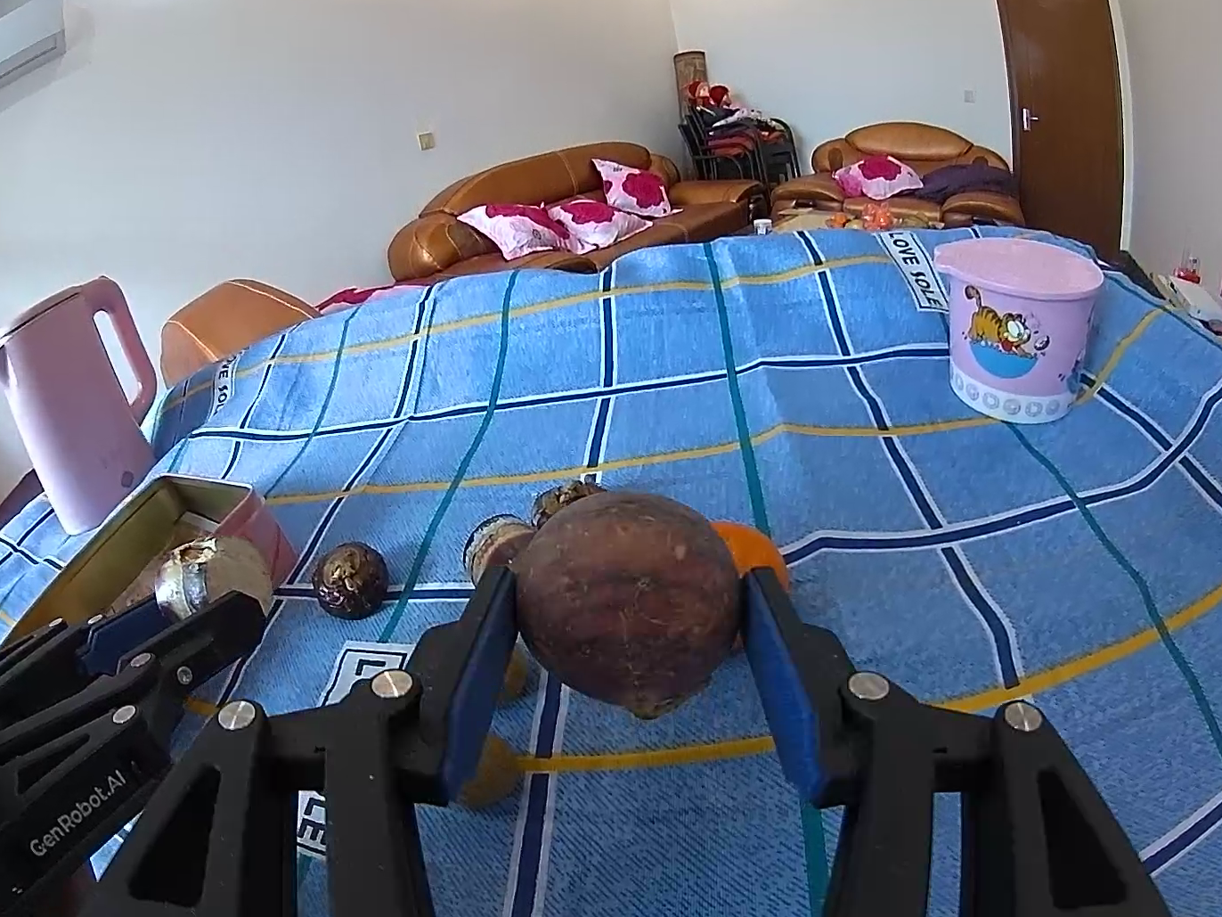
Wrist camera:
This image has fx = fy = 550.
Q: I'd like to know which is nearer the camera: the pink cartoon bucket at <1022, 298> or the dull brown-purple fruit at <626, 601>.
A: dull brown-purple fruit
Q: Tell me how wide the dull brown-purple fruit at <626, 601> is. Give it in inches. Digits only.
A: 1.8
Q: Distance of the blue checked cloth at <1046, 532> from the lens, in inches? Digits only.
A: 7.0
